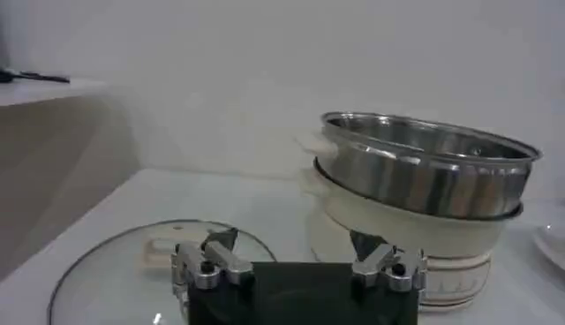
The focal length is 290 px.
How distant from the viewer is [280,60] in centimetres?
68.1

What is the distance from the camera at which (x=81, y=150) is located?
77.0 cm

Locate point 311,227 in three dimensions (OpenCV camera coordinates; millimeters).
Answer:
(59, 126, 568)

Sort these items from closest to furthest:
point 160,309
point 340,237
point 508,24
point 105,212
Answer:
1. point 160,309
2. point 340,237
3. point 105,212
4. point 508,24

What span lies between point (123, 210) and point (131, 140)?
262 millimetres

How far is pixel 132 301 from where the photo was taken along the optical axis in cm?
36.2

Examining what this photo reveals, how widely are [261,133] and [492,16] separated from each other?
1.919ft

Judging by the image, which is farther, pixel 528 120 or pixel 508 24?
pixel 528 120

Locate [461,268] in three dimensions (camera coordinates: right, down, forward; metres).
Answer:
(0.221, 0.129, 0.353)

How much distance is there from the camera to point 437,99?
27.95 inches

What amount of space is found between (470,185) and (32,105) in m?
0.936

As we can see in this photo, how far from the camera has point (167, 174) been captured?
74.8 centimetres

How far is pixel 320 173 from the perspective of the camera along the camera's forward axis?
41.6 centimetres

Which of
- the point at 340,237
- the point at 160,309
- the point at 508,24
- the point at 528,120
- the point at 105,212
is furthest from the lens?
the point at 528,120

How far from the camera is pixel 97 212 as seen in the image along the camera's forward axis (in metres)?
0.546

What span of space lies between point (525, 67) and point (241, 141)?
0.703 meters

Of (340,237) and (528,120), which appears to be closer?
(340,237)

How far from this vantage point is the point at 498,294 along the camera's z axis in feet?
1.425

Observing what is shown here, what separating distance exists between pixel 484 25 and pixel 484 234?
1.795ft

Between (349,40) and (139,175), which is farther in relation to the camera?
(139,175)

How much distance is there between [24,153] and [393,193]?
3.049 feet

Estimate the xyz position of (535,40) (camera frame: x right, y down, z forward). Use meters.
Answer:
(0.579, -0.279, 0.660)

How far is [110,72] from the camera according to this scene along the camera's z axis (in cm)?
69.7
